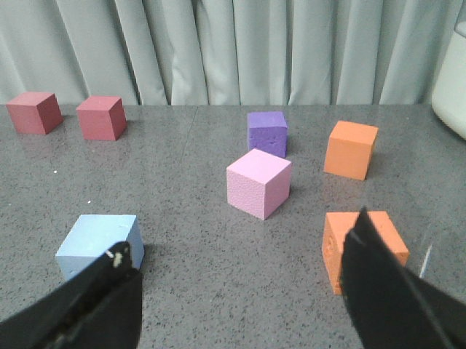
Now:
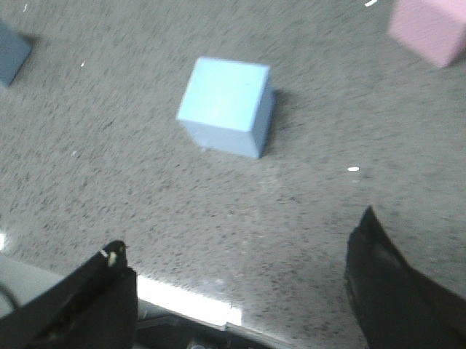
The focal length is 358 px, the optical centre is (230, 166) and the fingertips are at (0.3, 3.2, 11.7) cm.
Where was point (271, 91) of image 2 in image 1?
[142, 243]
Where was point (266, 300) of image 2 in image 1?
out of view
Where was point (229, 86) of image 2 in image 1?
[105, 229]
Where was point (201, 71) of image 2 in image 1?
[81, 222]
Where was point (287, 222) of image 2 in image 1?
[154, 345]
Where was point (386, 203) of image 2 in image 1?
[235, 313]
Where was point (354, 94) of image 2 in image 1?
[207, 240]
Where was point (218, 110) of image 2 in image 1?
[91, 245]
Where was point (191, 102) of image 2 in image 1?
[70, 243]
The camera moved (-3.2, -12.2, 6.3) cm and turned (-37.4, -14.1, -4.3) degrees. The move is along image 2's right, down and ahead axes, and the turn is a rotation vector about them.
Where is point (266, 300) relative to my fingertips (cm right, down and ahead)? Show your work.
Same point in image 1: out of view, so can't triangulate
Estimated depth ≈ 28.1 cm
Right of the camera = (x - centre x) × depth / focal length = (266 - 230) × 28.1 / 358 = 2.8 cm
Down from the camera = (y - centre y) × depth / focal length = (300 - 166) × 28.1 / 358 = 10.5 cm
Offset = (right, down, depth) - fingertips = (2.8, 10.5, 28.1) - (0.3, 3.2, 11.7) = (2.5, 7.3, 16.4) cm
Between the fingers? no
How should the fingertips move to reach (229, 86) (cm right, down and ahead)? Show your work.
Same point in image 1: (105, 229)
Lens distortion: small
Without the rotation = (105, 229) rotated by (37.4, 14.1, 4.3) degrees = (197, -25)
Parallax in y = -25 - 86 = -111 px
Pixels from centre = -25 - 166 = -191 px
Depth = (focal length × move down - pixels from centre × move ahead) / parallax = (358 × (-12.2) - (-191) × 6.3) / (-111) = (-4367.6 - (-1203.3)) / (-111) = -3164.3 / (-111) = 28.5 cm
Right of the camera = (x - centre x) × depth / focal length = (229 - 230) × 28.5 / 358 = -0.1 cm
Down from the camera = (y - centre y) × depth / focal length = (86 - 166) × 28.5 / 358 = -6.4 cm
Offset = (right, down, depth) - fingertips = (-0.1, -6.4, 28.5) - (0.3, 3.2, 11.7) = (-0.4, -9.6, 16.8) cm
Between the fingers? no
